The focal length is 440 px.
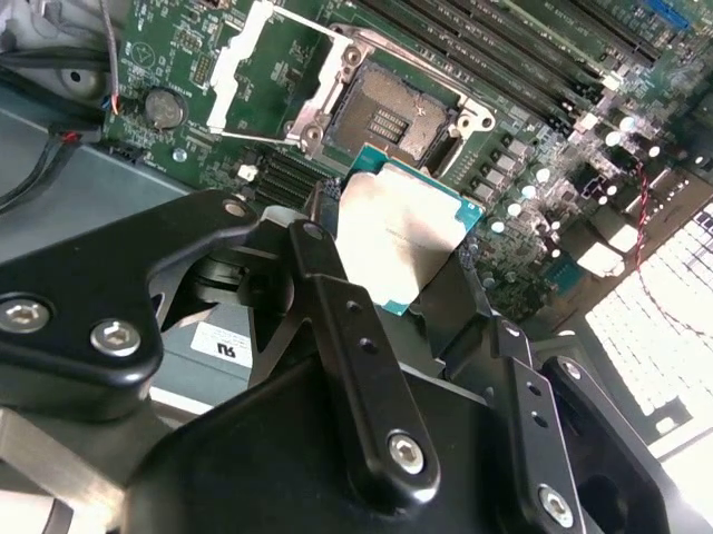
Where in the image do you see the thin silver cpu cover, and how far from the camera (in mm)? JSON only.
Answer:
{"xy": [262, 71], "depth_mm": 233}

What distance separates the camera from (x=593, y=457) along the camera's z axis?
0.321 feet

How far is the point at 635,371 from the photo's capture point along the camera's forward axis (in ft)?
0.758

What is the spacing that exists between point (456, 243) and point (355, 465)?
0.101m

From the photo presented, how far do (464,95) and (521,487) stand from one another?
0.212m

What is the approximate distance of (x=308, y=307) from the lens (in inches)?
3.52

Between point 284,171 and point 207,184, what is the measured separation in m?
0.050

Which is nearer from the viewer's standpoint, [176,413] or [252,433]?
[252,433]

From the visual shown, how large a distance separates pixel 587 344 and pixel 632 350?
30 millimetres

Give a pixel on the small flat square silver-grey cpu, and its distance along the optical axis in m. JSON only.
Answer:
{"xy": [408, 234], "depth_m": 0.148}

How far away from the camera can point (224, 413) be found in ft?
0.209

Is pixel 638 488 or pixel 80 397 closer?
pixel 80 397

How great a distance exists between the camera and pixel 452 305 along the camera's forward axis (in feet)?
0.461

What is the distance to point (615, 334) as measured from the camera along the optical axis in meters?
0.253

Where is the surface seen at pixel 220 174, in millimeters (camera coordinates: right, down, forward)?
(-82, -55, 267)

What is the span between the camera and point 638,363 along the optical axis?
0.763 ft

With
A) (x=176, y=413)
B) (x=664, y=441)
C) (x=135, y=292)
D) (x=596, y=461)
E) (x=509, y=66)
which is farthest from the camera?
(x=509, y=66)

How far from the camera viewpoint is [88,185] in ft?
0.760

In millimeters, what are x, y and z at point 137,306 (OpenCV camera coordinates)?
(-34, 7, 68)
